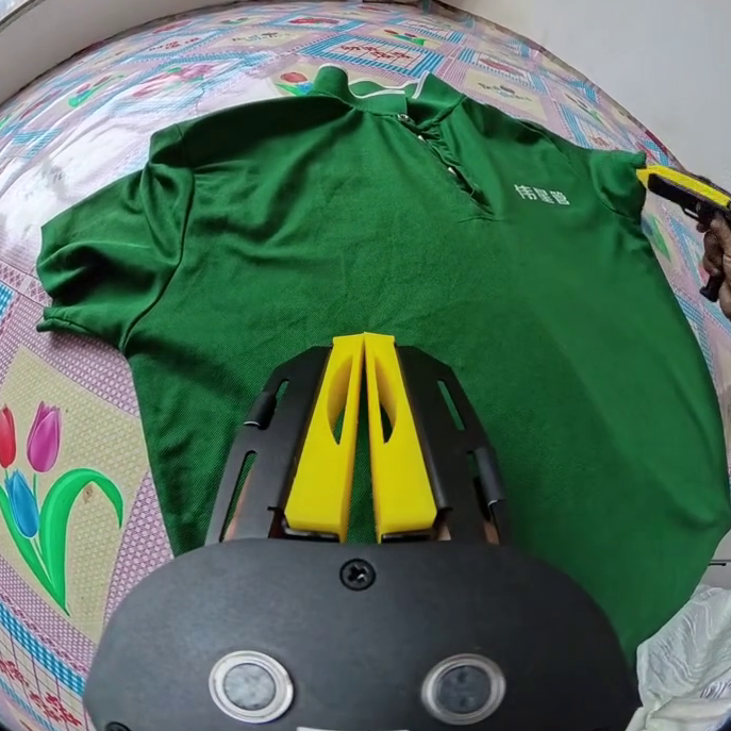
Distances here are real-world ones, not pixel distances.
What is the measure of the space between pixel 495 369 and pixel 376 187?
0.623 feet

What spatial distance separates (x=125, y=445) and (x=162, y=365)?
0.196 feet

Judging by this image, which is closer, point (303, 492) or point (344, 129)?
point (303, 492)

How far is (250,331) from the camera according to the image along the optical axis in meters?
0.188

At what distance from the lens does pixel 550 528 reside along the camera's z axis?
16.8cm

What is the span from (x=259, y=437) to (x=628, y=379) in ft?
1.016

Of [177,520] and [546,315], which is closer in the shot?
[177,520]

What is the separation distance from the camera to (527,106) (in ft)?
1.381

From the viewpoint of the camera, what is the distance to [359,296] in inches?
8.09

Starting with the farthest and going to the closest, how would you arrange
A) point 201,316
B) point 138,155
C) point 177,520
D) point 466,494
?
point 138,155 → point 201,316 → point 177,520 → point 466,494

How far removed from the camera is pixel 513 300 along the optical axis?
0.717 ft

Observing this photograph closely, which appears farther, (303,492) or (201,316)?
(201,316)

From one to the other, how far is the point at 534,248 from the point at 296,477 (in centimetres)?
28.6

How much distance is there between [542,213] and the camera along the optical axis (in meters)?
0.275

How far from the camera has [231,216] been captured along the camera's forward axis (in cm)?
21.1

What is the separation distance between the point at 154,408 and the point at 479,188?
0.335 metres

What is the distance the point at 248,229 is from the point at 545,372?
0.255 m

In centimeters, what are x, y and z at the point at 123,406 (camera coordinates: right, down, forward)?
(-16.2, 3.0, 16.3)

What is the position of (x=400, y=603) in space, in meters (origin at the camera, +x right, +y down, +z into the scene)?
(0.006, 0.043, 0.044)

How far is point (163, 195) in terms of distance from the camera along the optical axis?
21.3cm

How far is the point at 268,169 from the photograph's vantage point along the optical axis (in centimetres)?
23.9

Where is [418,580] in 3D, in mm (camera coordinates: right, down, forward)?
(10, 40, 48)

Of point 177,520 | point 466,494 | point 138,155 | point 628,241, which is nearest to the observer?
point 466,494
